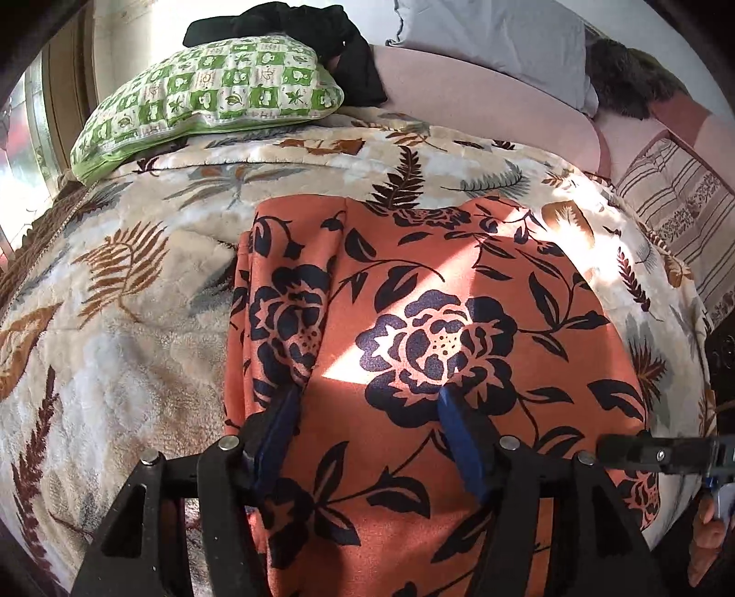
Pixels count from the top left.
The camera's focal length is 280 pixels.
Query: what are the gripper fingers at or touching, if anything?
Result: folded floral fabric
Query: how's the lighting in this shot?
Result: daylight, with bright sun patches
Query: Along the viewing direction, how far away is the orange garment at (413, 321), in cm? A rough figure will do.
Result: Approx. 13 cm
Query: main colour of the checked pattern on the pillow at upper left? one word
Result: green
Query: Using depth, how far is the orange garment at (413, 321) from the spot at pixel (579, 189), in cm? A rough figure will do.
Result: Approx. 60 cm
